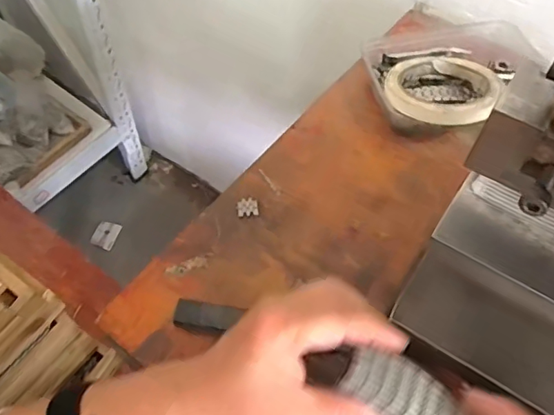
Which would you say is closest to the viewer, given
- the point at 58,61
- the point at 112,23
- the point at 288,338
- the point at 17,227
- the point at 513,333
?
the point at 288,338

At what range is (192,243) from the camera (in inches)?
17.16

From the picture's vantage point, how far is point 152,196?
1.353 m

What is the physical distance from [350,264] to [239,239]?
9.5cm

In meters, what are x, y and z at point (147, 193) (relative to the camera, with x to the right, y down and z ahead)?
(-0.346, -0.038, 1.352)

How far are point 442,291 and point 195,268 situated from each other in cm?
20.0

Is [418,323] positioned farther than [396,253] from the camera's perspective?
No

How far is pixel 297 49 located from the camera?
85.2cm

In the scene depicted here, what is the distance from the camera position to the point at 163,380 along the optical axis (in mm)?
295

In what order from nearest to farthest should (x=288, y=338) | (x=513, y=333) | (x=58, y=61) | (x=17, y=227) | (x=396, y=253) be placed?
(x=288, y=338) < (x=513, y=333) < (x=396, y=253) < (x=17, y=227) < (x=58, y=61)

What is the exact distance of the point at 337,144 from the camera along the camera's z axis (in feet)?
1.630

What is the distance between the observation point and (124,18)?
3.410 ft

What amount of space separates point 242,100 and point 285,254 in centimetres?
67.5

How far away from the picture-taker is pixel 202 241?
438mm

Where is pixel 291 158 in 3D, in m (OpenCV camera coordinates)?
(0.013, -0.046, 0.483)

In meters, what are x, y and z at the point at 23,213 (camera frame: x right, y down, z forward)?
(-0.345, 0.008, 0.681)

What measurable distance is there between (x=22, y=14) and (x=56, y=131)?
0.470 meters

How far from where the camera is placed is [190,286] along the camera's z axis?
411mm

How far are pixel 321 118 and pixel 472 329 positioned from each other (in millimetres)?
272

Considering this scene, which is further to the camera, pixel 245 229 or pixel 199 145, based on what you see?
pixel 199 145

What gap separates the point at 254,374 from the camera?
26.7 centimetres

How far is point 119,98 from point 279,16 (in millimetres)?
428

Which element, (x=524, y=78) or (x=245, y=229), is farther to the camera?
(x=245, y=229)
